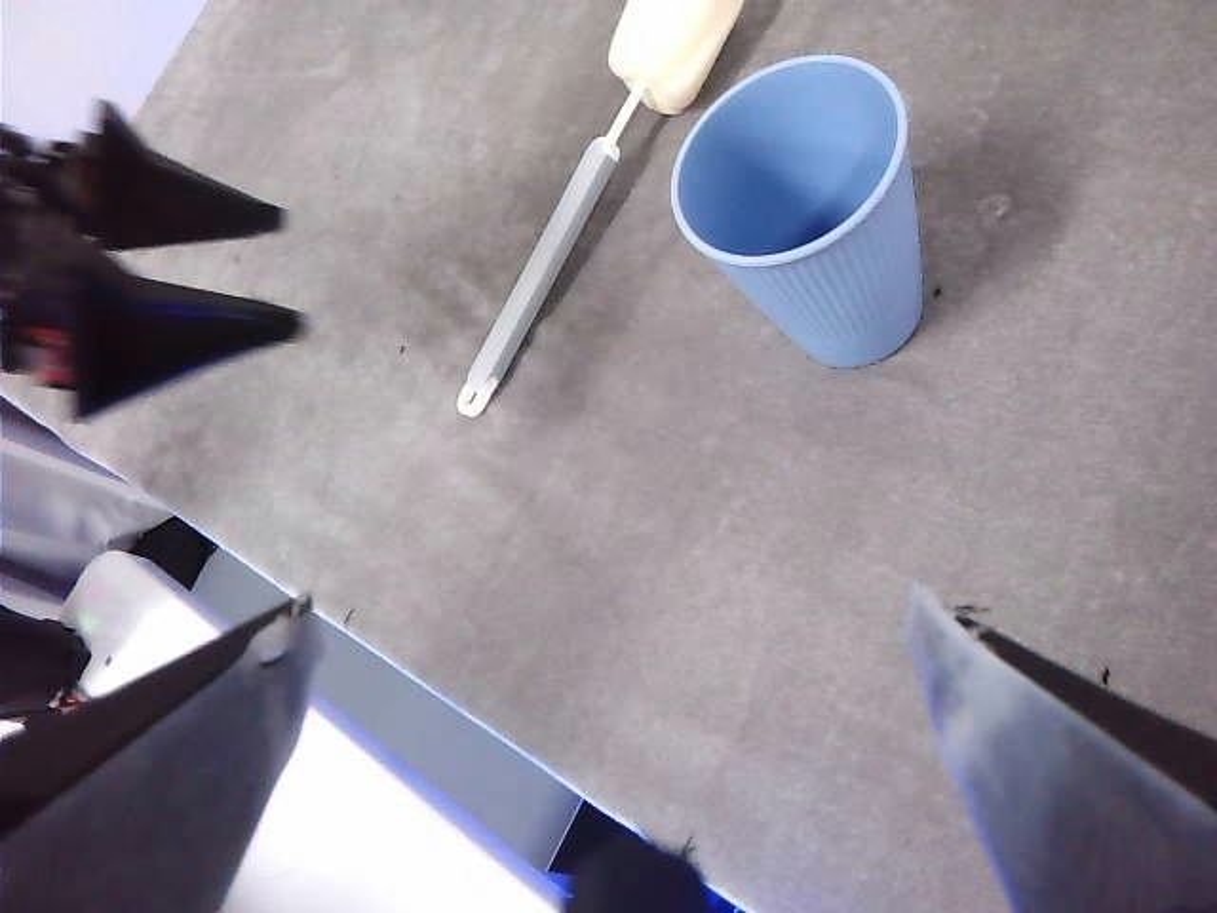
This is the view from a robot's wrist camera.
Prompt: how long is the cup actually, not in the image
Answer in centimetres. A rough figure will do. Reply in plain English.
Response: Approximately 12 cm.

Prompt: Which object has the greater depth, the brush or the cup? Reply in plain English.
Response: The brush is deeper.

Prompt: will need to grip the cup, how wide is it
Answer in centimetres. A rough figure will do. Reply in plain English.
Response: Close to 8 cm.

